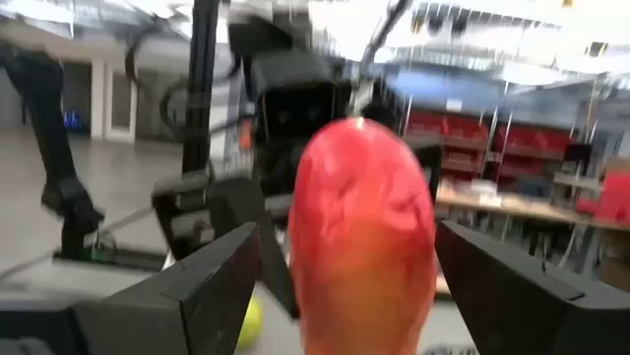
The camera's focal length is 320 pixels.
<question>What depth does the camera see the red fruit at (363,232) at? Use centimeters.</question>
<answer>I'd say 9.4 centimeters.</answer>
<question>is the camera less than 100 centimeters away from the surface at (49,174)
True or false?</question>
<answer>true</answer>
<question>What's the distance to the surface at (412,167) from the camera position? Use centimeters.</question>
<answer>10.6 centimeters or so.</answer>
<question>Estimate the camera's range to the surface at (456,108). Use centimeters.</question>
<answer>The surface at (456,108) sits about 418.9 centimeters away.</answer>
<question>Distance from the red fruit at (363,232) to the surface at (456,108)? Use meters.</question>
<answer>Roughly 4.583 meters in a straight line.</answer>
